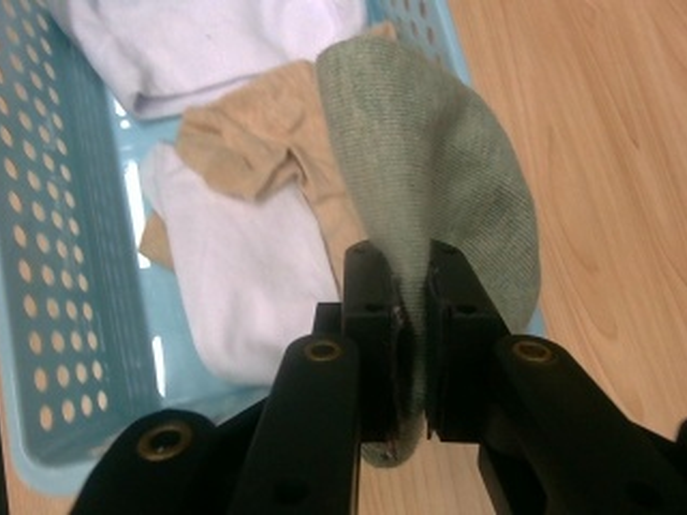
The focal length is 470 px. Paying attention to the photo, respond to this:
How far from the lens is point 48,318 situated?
0.201 meters

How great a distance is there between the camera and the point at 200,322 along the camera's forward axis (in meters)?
0.239

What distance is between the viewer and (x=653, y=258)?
29.8 centimetres

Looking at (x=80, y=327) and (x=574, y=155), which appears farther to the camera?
(x=574, y=155)

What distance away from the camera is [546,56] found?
0.316 meters

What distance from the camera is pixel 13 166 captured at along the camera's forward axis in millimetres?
203

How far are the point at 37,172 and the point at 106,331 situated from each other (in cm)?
8.6

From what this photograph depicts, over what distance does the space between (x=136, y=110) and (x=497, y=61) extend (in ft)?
0.760

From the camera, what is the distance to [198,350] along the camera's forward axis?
0.783ft

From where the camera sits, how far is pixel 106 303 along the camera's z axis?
25.6 cm

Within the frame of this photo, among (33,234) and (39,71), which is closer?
(33,234)

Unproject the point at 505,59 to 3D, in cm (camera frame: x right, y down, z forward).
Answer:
(11.0, -13.5, 31.2)

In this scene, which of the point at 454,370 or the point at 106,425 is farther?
the point at 106,425

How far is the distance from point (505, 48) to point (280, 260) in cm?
21.4

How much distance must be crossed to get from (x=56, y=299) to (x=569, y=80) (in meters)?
0.334

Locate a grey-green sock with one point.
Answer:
[436,170]

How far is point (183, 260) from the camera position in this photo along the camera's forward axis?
244 mm

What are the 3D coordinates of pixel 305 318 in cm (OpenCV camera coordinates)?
(-2.0, 3.2, 24.7)
